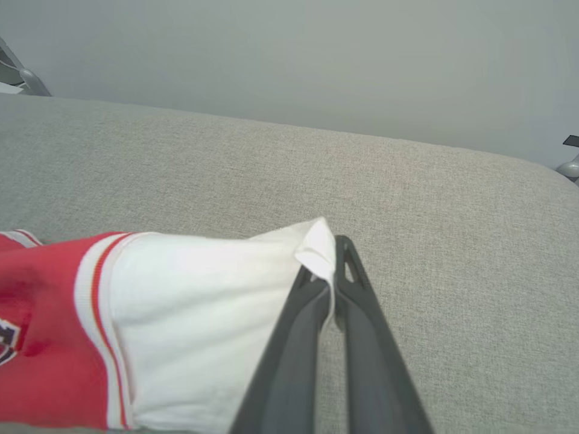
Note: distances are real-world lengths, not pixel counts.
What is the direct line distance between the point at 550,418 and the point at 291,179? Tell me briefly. The distance is about 27.8 cm.
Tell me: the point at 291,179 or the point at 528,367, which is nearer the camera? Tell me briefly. Closer: the point at 528,367
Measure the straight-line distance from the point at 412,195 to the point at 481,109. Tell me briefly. Estimated: 28.2 cm.
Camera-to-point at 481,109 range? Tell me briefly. 44.0 cm or so.
